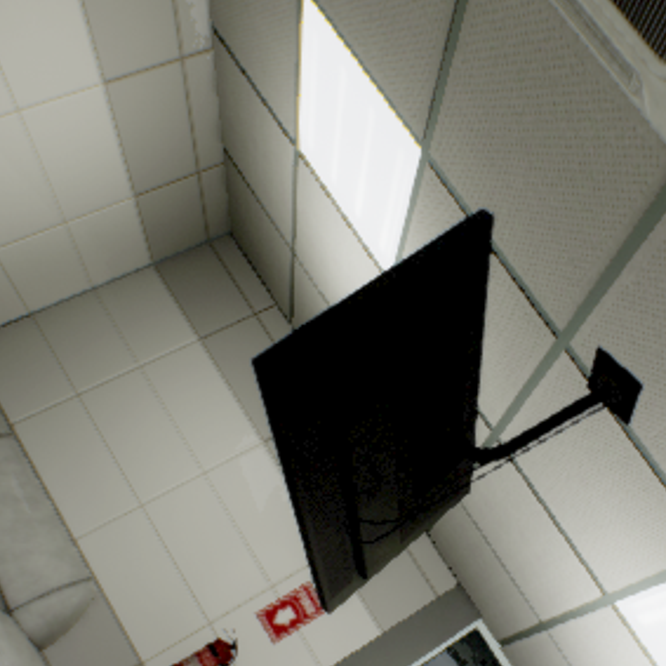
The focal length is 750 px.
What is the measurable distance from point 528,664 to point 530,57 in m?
3.94

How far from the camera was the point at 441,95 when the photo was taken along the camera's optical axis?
305 cm

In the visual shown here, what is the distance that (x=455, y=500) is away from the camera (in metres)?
3.08

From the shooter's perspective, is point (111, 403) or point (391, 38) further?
point (111, 403)

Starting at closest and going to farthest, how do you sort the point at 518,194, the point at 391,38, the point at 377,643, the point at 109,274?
the point at 518,194 < the point at 391,38 < the point at 377,643 < the point at 109,274

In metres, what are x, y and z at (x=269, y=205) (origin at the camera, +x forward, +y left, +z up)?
(5.46, 0.40, 0.81)

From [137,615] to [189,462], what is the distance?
3.82ft

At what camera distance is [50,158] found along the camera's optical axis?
5.16m

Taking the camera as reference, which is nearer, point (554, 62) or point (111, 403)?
point (554, 62)

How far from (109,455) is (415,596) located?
2.48 m

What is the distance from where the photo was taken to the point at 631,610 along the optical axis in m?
3.24

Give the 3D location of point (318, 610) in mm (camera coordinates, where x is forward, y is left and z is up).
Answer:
(5221, 102, -2016)

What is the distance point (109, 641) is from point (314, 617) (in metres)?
1.38

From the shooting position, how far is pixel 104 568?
530 centimetres

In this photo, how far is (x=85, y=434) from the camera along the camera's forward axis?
5.78 metres

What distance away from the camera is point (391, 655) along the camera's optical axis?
5066 millimetres

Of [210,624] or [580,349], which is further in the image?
[210,624]

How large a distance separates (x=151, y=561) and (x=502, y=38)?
4.19 meters

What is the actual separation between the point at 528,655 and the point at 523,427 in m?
2.15

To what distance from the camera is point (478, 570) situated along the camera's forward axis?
4851 millimetres

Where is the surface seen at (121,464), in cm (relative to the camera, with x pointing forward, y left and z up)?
(568, 153, -101)

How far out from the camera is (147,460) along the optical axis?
5715 millimetres

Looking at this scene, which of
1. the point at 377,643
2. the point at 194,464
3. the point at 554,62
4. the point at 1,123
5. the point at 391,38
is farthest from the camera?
the point at 194,464
